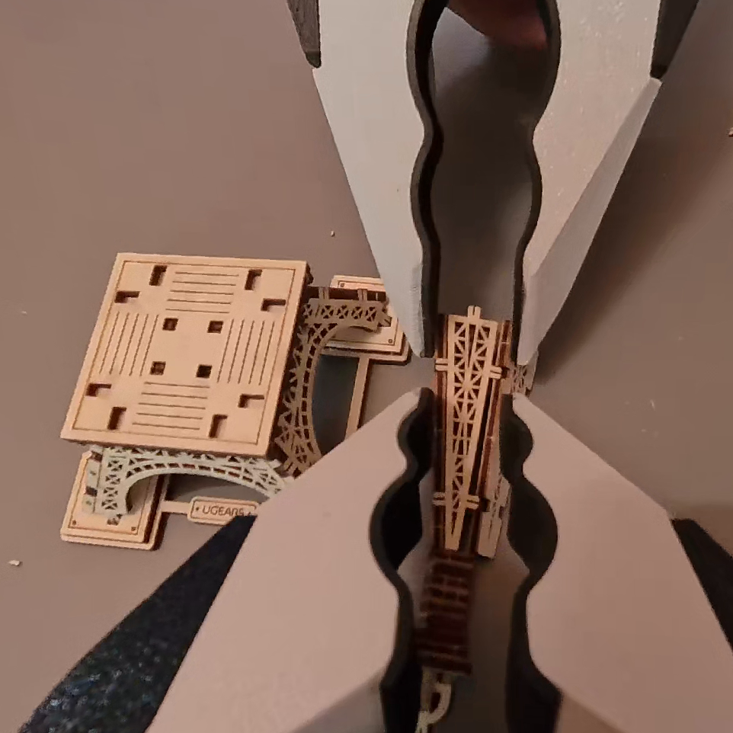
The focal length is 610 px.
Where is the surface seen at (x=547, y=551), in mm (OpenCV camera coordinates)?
(28, 29, 88)

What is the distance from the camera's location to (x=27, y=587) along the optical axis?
0.555 ft

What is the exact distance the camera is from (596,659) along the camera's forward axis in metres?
0.07

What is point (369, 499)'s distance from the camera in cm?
9.9

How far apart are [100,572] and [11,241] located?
11.3 centimetres

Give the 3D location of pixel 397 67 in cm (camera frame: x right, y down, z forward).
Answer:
(0.9, -5.8, 13.6)

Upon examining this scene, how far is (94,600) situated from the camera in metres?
0.16

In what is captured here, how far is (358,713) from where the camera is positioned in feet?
0.21

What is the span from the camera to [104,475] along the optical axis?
0.516 feet

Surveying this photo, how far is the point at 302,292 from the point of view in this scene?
147mm

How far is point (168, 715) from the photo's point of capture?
66mm

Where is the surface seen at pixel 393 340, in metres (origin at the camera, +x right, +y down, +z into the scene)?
(0.010, -0.005, 0.173)

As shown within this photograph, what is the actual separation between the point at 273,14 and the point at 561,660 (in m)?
0.24

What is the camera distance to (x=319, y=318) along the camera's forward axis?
0.519 feet
